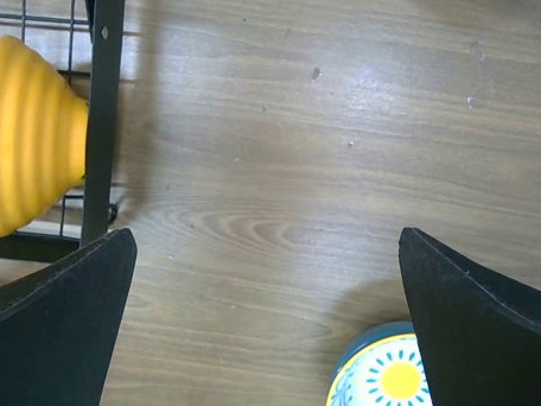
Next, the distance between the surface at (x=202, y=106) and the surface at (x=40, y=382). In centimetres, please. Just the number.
28.4
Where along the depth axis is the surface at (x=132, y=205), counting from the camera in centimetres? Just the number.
37.4
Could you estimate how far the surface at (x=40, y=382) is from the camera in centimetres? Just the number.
9.5
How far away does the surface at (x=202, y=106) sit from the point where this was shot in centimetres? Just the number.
35.7
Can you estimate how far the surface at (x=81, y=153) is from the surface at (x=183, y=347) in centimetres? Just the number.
18.7
